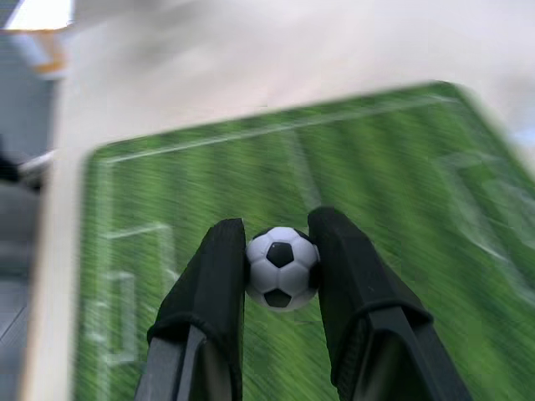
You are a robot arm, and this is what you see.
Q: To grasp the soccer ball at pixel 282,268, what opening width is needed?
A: Roughly 1.6 cm.
